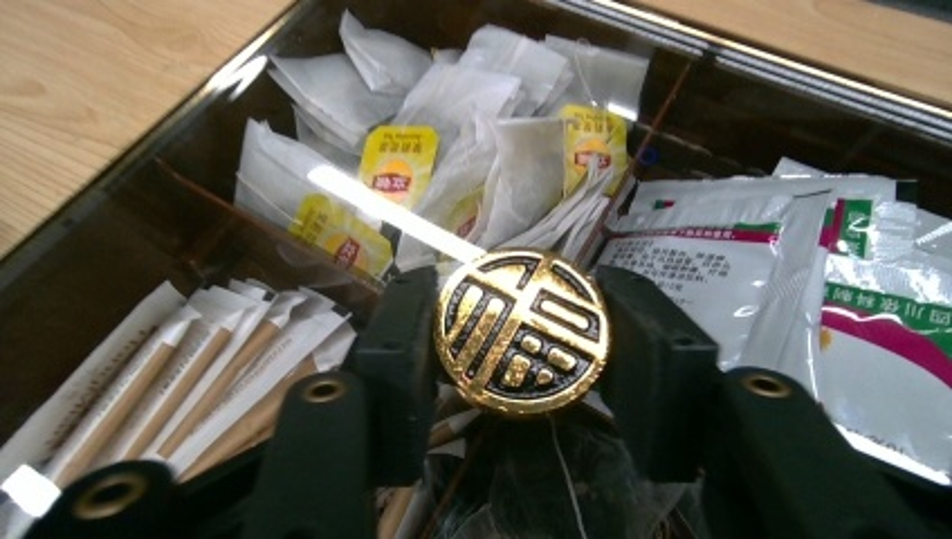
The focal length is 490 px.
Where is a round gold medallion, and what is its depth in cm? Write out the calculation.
Location: (519, 331)
Endpoints: (436, 332), (607, 332)
Span in the image = 607 − 436 = 171 px
True span ≈ 3.0 cm
Depth = focal length × true span ÷ span in the image = 490 × 3.0 ÷ 171 = 8.6 cm
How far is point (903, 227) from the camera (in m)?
0.14
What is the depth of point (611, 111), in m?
0.18
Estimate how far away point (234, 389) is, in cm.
13.5
